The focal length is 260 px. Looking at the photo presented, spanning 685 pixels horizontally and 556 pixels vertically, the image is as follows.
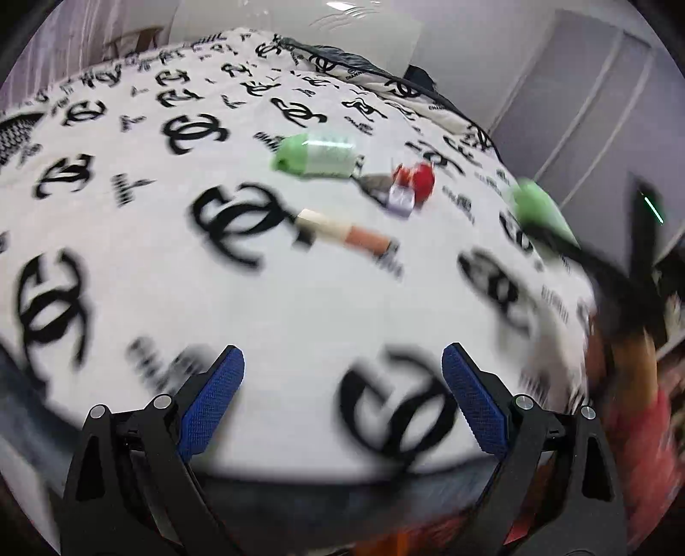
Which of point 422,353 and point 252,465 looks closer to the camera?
point 252,465

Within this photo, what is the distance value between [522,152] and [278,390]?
2444 mm

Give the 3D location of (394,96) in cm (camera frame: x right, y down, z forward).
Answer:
(15.0, -54.7, 64.8)

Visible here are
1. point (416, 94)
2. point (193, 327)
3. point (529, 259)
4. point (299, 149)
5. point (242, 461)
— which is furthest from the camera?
point (416, 94)

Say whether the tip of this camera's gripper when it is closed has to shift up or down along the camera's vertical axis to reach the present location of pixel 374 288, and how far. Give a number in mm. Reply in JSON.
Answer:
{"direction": "up", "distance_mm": 27}

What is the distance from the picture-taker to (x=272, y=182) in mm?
244

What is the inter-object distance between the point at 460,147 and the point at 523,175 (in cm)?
174.6

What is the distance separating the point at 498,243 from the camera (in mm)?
316

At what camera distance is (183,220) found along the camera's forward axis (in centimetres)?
17.9

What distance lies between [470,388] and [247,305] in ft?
0.432

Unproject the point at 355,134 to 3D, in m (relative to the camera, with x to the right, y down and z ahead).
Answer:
(0.018, -0.228, 0.375)

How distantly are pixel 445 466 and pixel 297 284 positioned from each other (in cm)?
16.4

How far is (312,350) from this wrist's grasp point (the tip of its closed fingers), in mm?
31

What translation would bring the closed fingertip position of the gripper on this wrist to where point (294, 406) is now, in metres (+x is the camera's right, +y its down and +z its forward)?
(-0.027, 0.035, -0.001)

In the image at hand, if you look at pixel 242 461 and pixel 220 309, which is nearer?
pixel 242 461

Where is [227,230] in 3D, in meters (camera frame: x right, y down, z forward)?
(-0.091, -0.037, 0.188)

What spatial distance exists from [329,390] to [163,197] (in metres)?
0.210

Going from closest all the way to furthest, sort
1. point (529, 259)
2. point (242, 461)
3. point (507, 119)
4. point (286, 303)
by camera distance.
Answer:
1. point (242, 461)
2. point (286, 303)
3. point (529, 259)
4. point (507, 119)

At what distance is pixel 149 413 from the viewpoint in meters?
0.058

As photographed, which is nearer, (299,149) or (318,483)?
(318,483)

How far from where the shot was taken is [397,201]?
283 mm

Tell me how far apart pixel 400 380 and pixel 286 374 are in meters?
0.074

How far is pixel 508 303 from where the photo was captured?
0.243 meters

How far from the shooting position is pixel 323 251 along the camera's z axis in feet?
0.684

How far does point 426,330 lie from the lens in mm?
193

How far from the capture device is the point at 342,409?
0.453ft

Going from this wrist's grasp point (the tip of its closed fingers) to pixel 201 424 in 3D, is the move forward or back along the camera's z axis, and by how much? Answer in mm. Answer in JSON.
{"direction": "back", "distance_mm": 62}
